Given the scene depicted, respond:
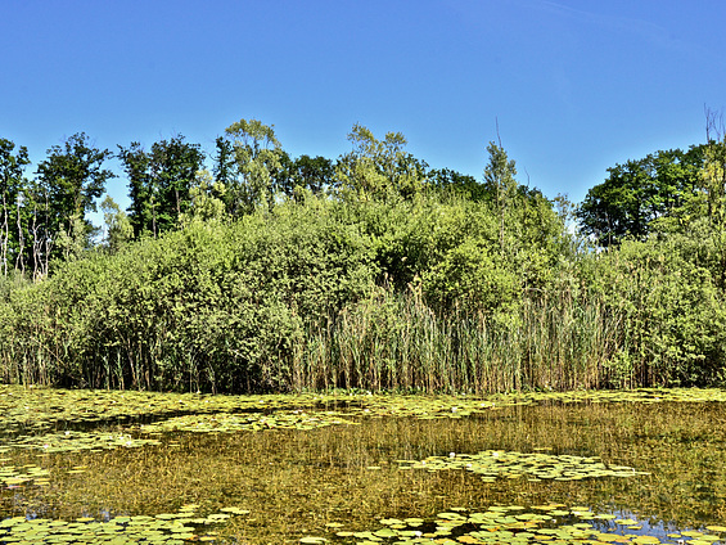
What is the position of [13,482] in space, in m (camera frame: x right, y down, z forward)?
(-3.33, 2.00, 6.65)

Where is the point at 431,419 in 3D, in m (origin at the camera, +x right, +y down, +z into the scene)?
(0.98, 2.13, 10.23)

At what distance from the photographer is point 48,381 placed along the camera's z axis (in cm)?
1612

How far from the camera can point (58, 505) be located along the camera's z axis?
5846 millimetres

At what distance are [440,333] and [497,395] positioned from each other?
1581 millimetres

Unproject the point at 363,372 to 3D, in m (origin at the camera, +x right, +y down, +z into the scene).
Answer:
(0.00, 1.99, 14.07)

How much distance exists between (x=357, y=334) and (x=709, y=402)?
623cm

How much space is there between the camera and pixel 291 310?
14.2 m

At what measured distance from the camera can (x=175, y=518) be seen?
5402mm

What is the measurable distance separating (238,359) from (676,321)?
28.6 feet

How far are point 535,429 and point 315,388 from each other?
565 cm

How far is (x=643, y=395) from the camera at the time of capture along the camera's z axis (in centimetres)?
1270

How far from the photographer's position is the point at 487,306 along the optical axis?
14233 mm

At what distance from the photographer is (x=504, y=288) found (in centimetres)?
1406

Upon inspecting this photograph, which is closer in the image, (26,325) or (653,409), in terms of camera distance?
(653,409)

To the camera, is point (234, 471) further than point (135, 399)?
No

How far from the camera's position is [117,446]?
27.9ft

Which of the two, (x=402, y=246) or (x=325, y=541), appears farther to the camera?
(x=402, y=246)

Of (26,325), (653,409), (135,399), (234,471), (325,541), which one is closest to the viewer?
(325,541)

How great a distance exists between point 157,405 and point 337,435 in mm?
4568

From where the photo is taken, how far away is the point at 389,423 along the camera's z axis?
1002cm

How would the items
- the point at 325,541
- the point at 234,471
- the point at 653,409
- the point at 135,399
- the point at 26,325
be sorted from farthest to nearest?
1. the point at 26,325
2. the point at 135,399
3. the point at 653,409
4. the point at 234,471
5. the point at 325,541

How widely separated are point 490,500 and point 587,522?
2.88 ft
